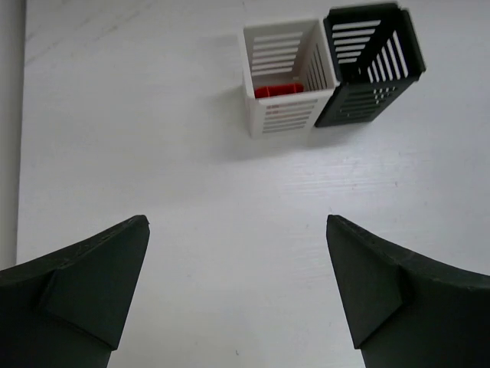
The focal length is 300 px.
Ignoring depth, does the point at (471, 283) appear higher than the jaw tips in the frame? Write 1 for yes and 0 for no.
0.
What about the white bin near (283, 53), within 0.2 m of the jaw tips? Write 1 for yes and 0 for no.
0
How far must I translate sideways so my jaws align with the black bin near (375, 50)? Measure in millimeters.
Close to 153 mm right.
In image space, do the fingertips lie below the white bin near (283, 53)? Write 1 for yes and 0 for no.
1.
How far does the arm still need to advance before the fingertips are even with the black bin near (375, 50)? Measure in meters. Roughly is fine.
It's 0.25 m.
